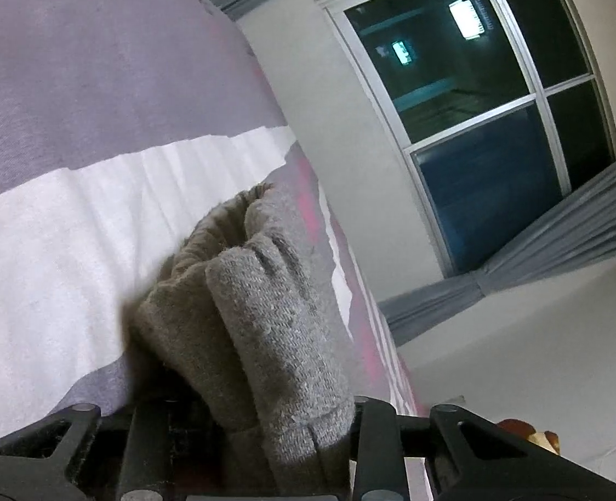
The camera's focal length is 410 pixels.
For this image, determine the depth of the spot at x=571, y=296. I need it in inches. 87.3 in
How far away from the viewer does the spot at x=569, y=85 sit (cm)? 188.4 cm
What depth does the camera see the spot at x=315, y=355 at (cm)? 9.8 cm
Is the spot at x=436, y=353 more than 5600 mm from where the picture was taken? nope
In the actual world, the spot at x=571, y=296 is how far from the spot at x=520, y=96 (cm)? 124.2 cm
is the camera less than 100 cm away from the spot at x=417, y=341 nope
